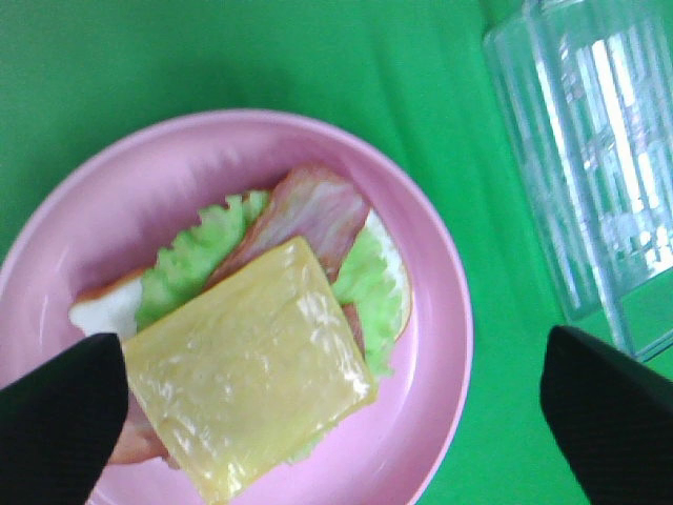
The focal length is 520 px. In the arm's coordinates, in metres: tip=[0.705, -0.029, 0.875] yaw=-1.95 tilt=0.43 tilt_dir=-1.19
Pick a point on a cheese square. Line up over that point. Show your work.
Cheese square: pixel (253, 368)
Where the gripper would land: (252, 287)
Offset right in the picture ≈ 0.001 m
Offset up in the picture ≈ -0.035 m
Picture right, in the arm's axes = (cos(yaw), sin(yaw)) = (cos(-1.95), sin(-1.95)) = (-0.370, -0.929)
Picture up, in the arm's axes = (-sin(yaw), cos(yaw)) = (0.929, -0.370)
Move = offset right * picture right + offset up * picture up = 0.001 * (-0.370, -0.929) + (-0.035) * (0.929, -0.370) = (-0.033, 0.012) m
Target = tip + move = (0.705, -0.029) + (-0.033, 0.012) = (0.672, -0.017) m
Distance to move = sqrt((-0.033)^2 + 0.012^2) = 0.035 m
Lined up already (within 0.02 m)? 0.035 >= 0.02, so no
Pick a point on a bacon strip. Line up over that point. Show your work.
Bacon strip: pixel (317, 205)
Where the gripper would land: (252, 287)
Offset right in the picture ≈ 0.028 m
Offset up in the picture ≈ 0.035 m
Picture right, in the arm's axes = (cos(yaw), sin(yaw)) = (cos(-1.95), sin(-1.95)) = (-0.370, -0.929)
Picture up, in the arm's axes = (-sin(yaw), cos(yaw)) = (0.929, -0.370)
Move = offset right * picture right + offset up * picture up = 0.028 * (-0.370, -0.929) + 0.035 * (0.929, -0.370) = (0.022, -0.039) m
Target = tip + move = (0.705, -0.029) + (0.022, -0.039) = (0.727, -0.068) m
Distance to move = sqrt(0.022^2 + (-0.039)^2) = 0.045 m
Lined up already (within 0.02 m)? 0.045 >= 0.02, so no
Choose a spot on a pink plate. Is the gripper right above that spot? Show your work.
Pink plate: pixel (122, 205)
Where the gripper would land: (252, 287)
Offset right in the picture ≈ -0.051 m
Offset up in the picture ≈ 0.033 m
Picture right, in the arm's axes = (cos(yaw), sin(yaw)) = (cos(-1.95), sin(-1.95)) = (-0.370, -0.929)
Picture up, in the arm's axes = (-sin(yaw), cos(yaw)) = (0.929, -0.370)
Move = offset right * picture right + offset up * picture up = -0.051 * (-0.370, -0.929) + 0.033 * (0.929, -0.370) = (0.050, 0.035) m
Target = tip + move = (0.705, -0.029) + (0.050, 0.035) = (0.755, 0.006) m
Distance to move = sqrt(0.050^2 + 0.035^2) = 0.061 m
Lined up (within 0.02 m)? 0.061 >= 0.02, so no
